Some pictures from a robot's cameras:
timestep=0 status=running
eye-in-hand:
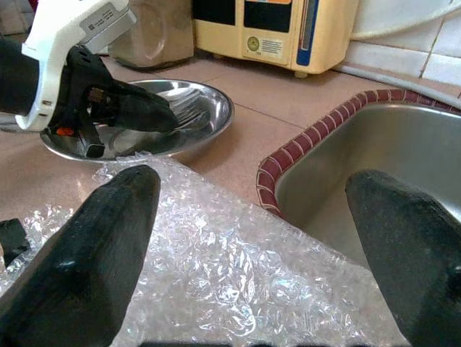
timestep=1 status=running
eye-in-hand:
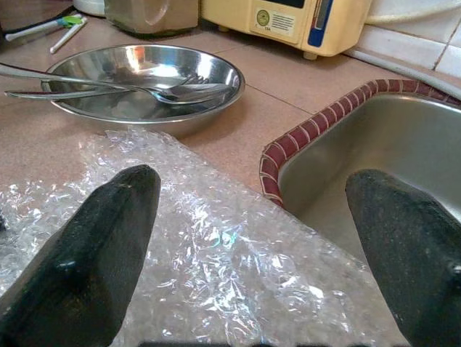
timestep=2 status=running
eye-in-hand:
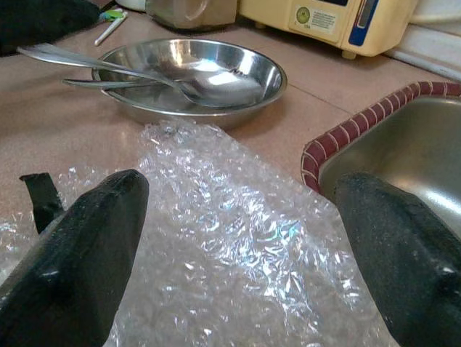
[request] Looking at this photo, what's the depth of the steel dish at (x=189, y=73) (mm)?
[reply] 302
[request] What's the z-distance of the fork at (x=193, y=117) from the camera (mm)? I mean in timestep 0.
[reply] 298
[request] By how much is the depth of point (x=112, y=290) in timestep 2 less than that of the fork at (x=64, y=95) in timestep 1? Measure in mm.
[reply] 137
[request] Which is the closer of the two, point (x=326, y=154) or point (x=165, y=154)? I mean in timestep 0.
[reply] point (x=165, y=154)
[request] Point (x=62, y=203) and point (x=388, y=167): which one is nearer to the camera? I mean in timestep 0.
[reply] point (x=62, y=203)
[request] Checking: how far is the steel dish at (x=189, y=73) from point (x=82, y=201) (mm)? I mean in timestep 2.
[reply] 254
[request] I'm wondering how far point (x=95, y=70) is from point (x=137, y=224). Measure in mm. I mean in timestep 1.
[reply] 251
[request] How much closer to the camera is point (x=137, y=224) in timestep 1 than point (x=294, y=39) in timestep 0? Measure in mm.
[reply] 282
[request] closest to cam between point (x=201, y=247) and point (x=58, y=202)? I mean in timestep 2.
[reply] point (x=201, y=247)
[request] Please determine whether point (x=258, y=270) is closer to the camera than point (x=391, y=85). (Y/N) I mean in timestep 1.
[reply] Y
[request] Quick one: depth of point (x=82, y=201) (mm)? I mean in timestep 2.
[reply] 73
